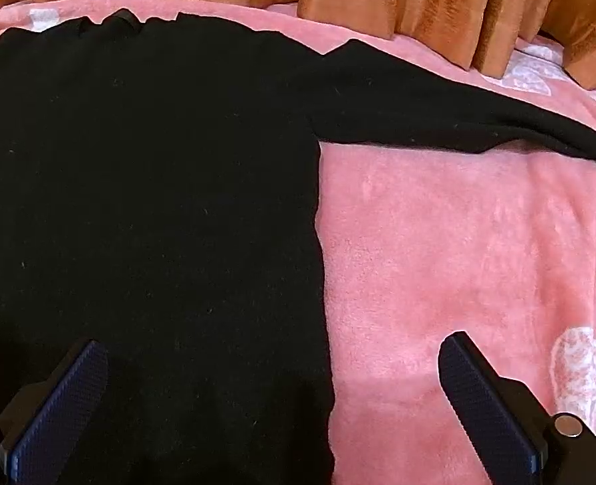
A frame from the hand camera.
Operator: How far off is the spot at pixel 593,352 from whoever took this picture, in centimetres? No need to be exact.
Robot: Roughly 23 centimetres.
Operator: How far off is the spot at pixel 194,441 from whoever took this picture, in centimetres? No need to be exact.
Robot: Roughly 19 centimetres.
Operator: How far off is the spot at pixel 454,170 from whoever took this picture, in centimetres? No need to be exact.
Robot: Roughly 32 centimetres.
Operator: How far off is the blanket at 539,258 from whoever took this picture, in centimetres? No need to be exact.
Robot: Roughly 28 centimetres.
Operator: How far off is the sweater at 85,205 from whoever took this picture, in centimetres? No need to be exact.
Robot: Roughly 27 centimetres.
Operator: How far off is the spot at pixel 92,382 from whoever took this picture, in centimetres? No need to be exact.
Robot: Roughly 10 centimetres.
